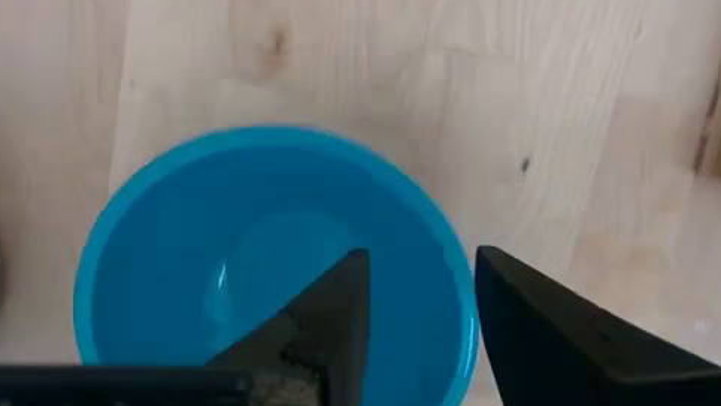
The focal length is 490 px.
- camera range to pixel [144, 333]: 8 inches
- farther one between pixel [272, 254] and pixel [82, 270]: pixel [272, 254]
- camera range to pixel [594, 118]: 9 inches
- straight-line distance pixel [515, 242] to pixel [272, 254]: 5 inches
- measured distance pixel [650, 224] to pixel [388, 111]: 6 inches
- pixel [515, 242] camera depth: 9 inches
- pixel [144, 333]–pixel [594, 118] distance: 9 inches
